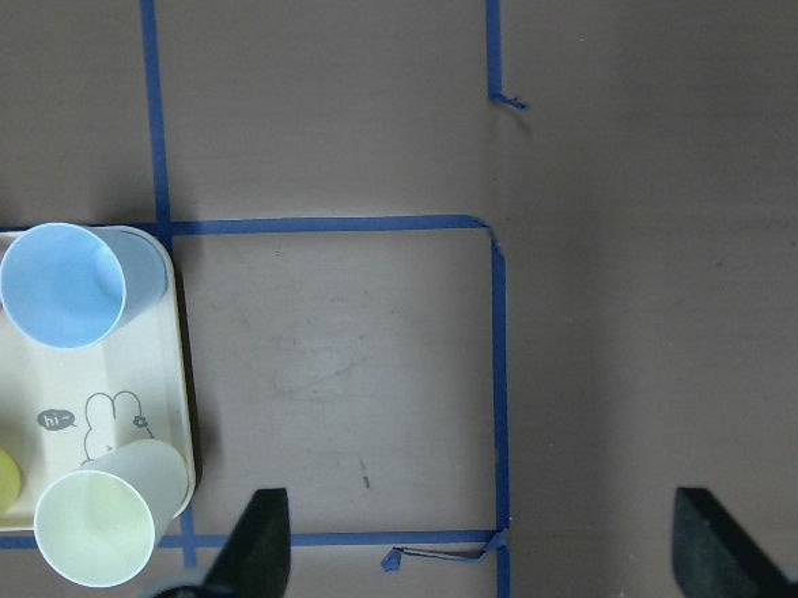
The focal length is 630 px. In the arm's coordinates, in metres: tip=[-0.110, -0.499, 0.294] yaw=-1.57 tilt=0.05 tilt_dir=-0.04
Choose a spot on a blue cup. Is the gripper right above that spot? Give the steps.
Blue cup: at (74, 282)
Going straight down, the gripper lands at: (458, 327)
Gap right in the image ~ -0.265 m
Gap up in the image ~ 0.041 m
Image right, in the arm's axes = (cos(yaw), sin(yaw)) = (cos(-1.57), sin(-1.57)) = (0.001, -1.000)
Image up, in the arm's axes = (-sin(yaw), cos(yaw)) = (1.000, 0.001)
Move = gap right * image right + gap up * image up = -0.265 * (0.001, -1.000) + 0.041 * (1.000, 0.001) = (0.041, 0.265) m
Goal = tip + move = (-0.110, -0.499) + (0.041, 0.265) = (-0.069, -0.234) m
Distance to move = sqrt(0.041**2 + 0.265**2) = 0.268 m
Lined up (within 0.02 m)? 0.268 >= 0.02, so no
